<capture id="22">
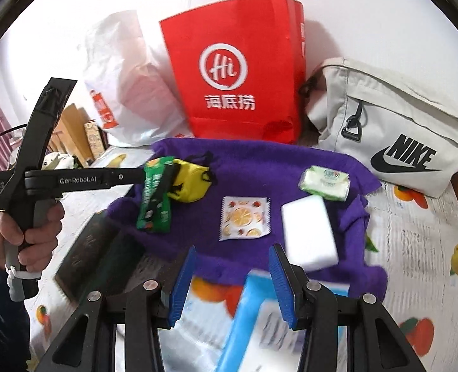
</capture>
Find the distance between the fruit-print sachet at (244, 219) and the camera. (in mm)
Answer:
244 mm
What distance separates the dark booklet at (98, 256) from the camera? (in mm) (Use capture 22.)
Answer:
175 mm
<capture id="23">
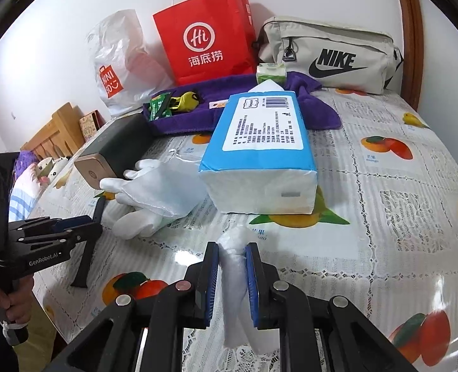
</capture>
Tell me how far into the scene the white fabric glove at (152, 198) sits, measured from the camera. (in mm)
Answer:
177 mm
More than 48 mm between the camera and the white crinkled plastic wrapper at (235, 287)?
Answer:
yes
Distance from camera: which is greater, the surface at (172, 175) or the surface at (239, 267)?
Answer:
the surface at (172, 175)
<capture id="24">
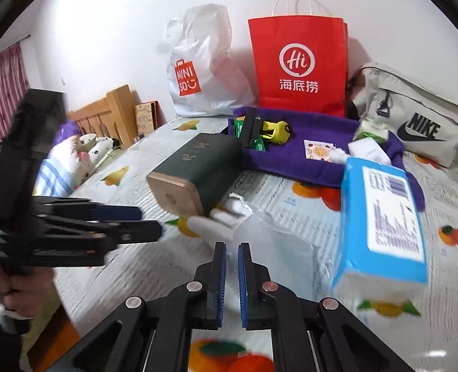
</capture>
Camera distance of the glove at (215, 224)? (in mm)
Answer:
199 mm
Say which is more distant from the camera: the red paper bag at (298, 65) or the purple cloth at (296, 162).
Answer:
the red paper bag
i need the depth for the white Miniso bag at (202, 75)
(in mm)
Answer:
427 mm
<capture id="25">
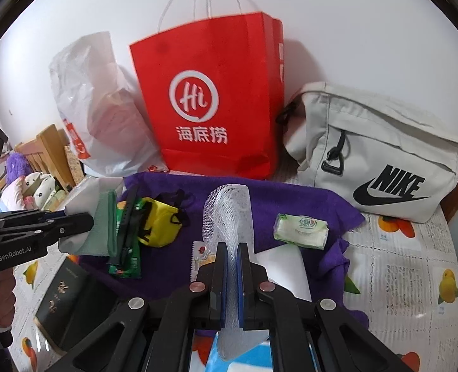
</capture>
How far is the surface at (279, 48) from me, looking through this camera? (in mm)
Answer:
236 mm
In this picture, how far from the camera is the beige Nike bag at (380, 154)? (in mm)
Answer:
202 mm
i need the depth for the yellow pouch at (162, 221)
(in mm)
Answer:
252 mm
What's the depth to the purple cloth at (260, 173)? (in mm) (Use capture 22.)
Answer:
306 mm
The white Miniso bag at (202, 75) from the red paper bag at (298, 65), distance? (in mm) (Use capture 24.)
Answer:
229 mm
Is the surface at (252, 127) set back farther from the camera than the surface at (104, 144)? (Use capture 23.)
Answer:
no
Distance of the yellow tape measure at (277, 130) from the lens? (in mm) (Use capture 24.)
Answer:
341 mm
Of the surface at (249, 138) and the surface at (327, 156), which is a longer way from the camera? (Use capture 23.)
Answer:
the surface at (327, 156)
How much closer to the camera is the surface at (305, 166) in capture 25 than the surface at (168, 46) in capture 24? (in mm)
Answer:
115 mm
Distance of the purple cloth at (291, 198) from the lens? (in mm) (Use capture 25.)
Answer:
274 mm
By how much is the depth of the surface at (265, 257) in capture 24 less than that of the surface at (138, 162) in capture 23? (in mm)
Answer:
88 mm
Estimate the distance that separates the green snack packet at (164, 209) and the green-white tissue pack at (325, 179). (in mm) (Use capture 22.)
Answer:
209 mm
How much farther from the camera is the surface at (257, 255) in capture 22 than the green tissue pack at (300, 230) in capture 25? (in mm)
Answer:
32 mm
